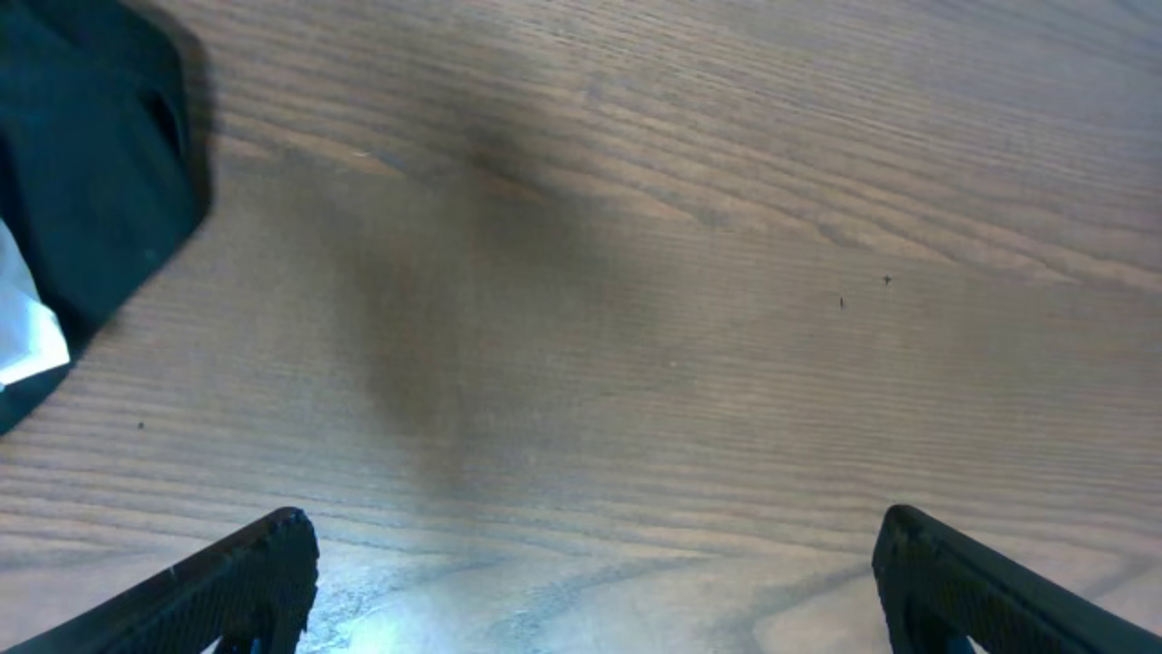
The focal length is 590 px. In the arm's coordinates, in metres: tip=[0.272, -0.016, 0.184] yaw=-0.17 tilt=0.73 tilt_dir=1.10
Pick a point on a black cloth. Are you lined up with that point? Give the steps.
Black cloth: pixel (98, 202)
Going straight down, the gripper lands at: (474, 490)
Error right in the image ≈ -0.158 m
Error up in the image ≈ 0.111 m
Image right, in the arm's axes = (cos(yaw), sin(yaw)) = (cos(-0.17), sin(-0.17)) = (0.986, -0.169)
Image up, in the arm's axes = (-sin(yaw), cos(yaw)) = (0.169, 0.986)
Move = error right · image right + error up · image up = -0.158 · (0.986, -0.169) + 0.111 · (0.169, 0.986) = (-0.137, 0.136) m
Target = tip + move = (0.272, -0.016) + (-0.137, 0.136) = (0.135, 0.120) m
Length of the move = √((-0.137)² + 0.136²) = 0.193 m
Lined up (within 0.02 m)? 0.193 ≥ 0.02, so no
